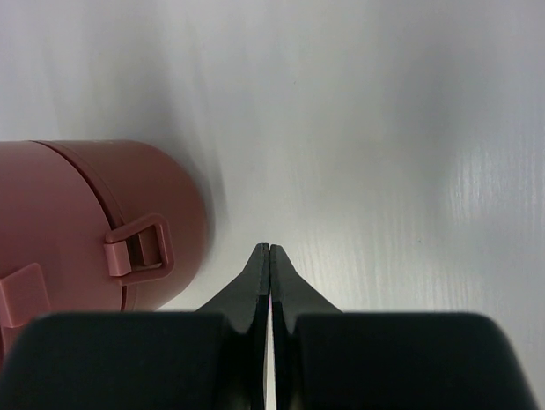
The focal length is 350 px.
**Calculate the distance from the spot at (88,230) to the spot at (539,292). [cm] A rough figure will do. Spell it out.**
twenty-five centimetres

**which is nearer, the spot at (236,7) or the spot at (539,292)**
the spot at (539,292)

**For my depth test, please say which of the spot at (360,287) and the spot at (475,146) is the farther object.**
the spot at (360,287)

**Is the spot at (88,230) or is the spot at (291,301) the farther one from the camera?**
the spot at (88,230)

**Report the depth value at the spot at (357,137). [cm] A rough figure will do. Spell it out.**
twenty-two centimetres

